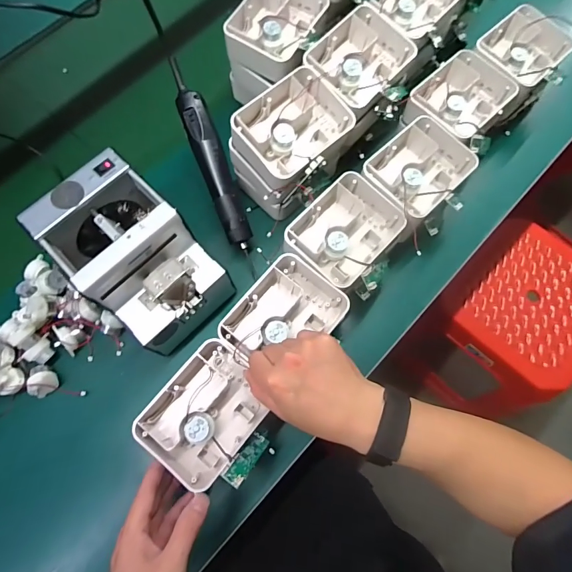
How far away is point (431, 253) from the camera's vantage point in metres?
0.53

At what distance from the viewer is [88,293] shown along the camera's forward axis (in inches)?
14.77

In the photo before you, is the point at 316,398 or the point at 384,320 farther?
the point at 384,320

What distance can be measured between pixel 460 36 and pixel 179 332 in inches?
24.09

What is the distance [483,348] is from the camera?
733mm

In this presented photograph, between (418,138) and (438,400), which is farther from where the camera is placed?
(438,400)

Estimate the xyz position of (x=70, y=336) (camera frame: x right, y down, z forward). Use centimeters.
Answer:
(-27.1, 6.3, 47.7)

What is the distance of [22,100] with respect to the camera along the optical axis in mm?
750

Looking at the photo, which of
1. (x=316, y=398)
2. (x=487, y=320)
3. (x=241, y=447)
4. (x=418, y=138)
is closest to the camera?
(x=316, y=398)

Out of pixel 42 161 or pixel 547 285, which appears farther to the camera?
pixel 547 285

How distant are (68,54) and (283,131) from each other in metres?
0.61

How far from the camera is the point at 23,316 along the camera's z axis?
46.6cm

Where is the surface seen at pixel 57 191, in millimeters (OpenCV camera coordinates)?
(-241, -100, 399)

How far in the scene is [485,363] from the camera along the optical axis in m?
0.75

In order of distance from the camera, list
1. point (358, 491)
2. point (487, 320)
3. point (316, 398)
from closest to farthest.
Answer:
point (316, 398), point (358, 491), point (487, 320)

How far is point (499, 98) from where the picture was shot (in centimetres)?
53.1

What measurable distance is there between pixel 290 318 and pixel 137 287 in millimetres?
179

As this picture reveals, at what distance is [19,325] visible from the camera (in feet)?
1.52

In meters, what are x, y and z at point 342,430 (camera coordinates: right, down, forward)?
(0.049, 0.126, 0.329)

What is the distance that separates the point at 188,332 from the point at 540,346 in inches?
25.44

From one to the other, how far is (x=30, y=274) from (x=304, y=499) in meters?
0.49

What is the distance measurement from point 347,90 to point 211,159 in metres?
0.20

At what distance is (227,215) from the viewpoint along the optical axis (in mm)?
494
